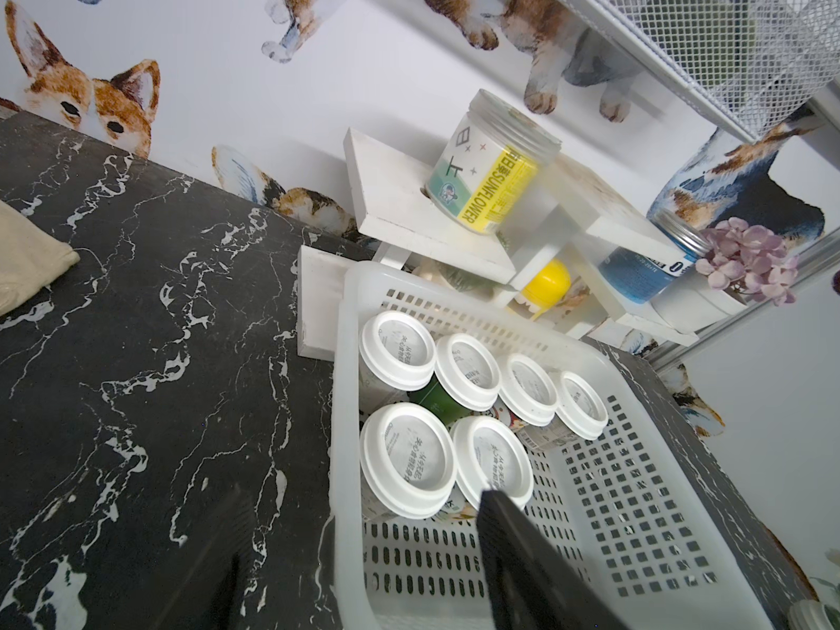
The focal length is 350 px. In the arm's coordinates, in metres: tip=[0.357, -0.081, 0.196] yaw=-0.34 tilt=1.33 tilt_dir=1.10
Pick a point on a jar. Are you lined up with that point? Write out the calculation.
Jar: at (497, 150)
Spot straight below the gripper: (228, 623)
Offset right in the image ≈ 0.093 m
Offset up in the image ≈ 0.250 m
Image right, in the arm's axes = (cos(yaw), sin(yaw)) = (cos(-0.34), sin(-0.34)) = (0.943, -0.333)
Image up, in the arm's axes = (-sin(yaw), cos(yaw)) = (0.333, 0.943)
Move = offset right * image right + offset up * image up = 0.093 * (0.943, -0.333) + 0.250 * (0.333, 0.943) = (0.171, 0.205) m
Goal = tip + move = (0.357, -0.081) + (0.171, 0.205) = (0.528, 0.124) m
Distance to move = sqrt(0.171^2 + 0.205^2) = 0.267 m
Lined up (within 0.02 m)? 0.267 >= 0.02, so no
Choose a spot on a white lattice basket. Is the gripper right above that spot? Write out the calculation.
White lattice basket: at (616, 510)
Spot straight below the gripper: (228, 623)
Offset right in the image ≈ 0.344 m
Offset up in the image ≈ 0.095 m
Image right, in the arm's axes = (cos(yaw), sin(yaw)) = (cos(-0.34), sin(-0.34)) = (0.943, -0.333)
Image up, in the arm's axes = (-sin(yaw), cos(yaw)) = (0.333, 0.943)
Move = offset right * image right + offset up * image up = 0.344 * (0.943, -0.333) + 0.095 * (0.333, 0.943) = (0.356, -0.025) m
Goal = tip + move = (0.357, -0.081) + (0.356, -0.025) = (0.713, -0.106) m
Distance to move = sqrt(0.356^2 + (-0.025)^2) = 0.357 m
Lined up (within 0.02 m)? 0.357 >= 0.02, so no
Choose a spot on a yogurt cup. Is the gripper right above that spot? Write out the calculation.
Yogurt cup: at (405, 444)
Spot straight below the gripper: (228, 623)
Offset right in the image ≈ 0.079 m
Offset up in the image ≈ 0.083 m
Image right, in the arm's axes = (cos(yaw), sin(yaw)) = (cos(-0.34), sin(-0.34)) = (0.943, -0.333)
Image up, in the arm's axes = (-sin(yaw), cos(yaw)) = (0.333, 0.943)
Move = offset right * image right + offset up * image up = 0.079 * (0.943, -0.333) + 0.083 * (0.333, 0.943) = (0.102, 0.052) m
Goal = tip + move = (0.357, -0.081) + (0.102, 0.052) = (0.459, -0.029) m
Distance to move = sqrt(0.102^2 + 0.052^2) = 0.114 m
Lined up (within 0.02 m)? 0.114 >= 0.02, so no
